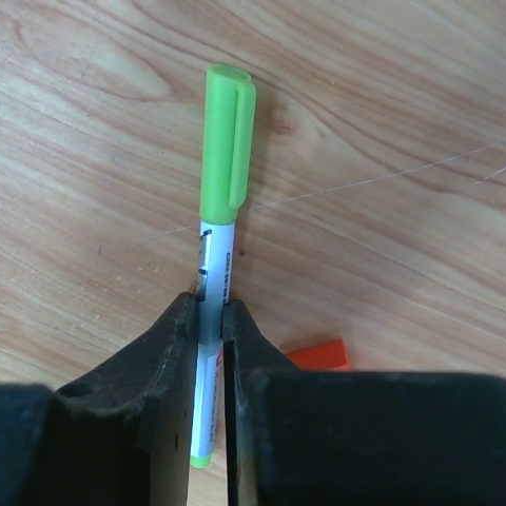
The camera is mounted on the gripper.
What's the real length of the green cap @ (225,148), longest dimension in centimetres? Just the number.
4.1
Give me the width of the green cap @ (225,148), please. Use centimetres. Just the number.
1.2
Which one's nearer, the green cap @ (225,148) or the orange block @ (324,357)?
green cap
Between the green cap @ (225,148) and the orange block @ (324,357), what's the distance in centimetres? Just the number.
7.7
